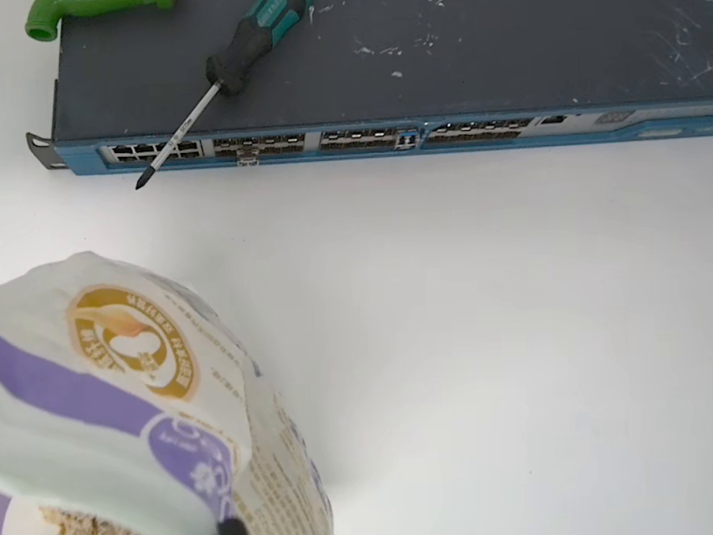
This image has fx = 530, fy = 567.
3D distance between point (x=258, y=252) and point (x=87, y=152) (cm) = 13
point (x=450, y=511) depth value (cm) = 33
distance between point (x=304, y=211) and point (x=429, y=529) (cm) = 19
